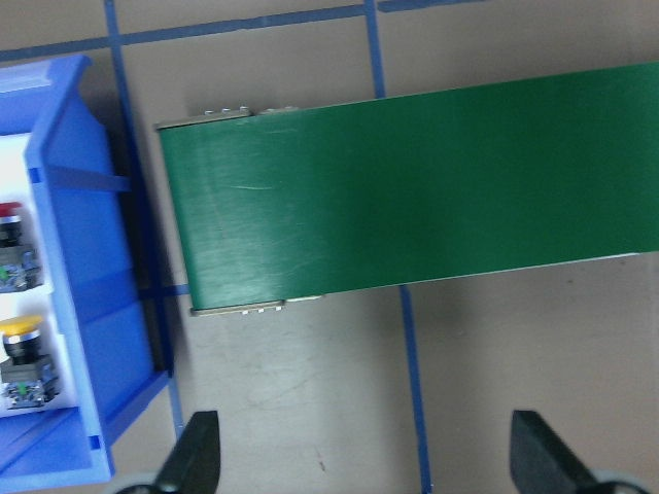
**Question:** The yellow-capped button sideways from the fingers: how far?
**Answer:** Left by 29.0 cm.

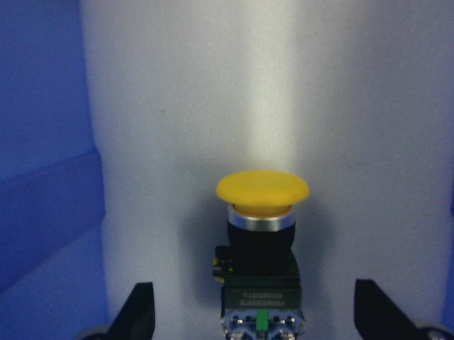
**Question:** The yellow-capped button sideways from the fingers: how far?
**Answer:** Right by 0.1 cm.

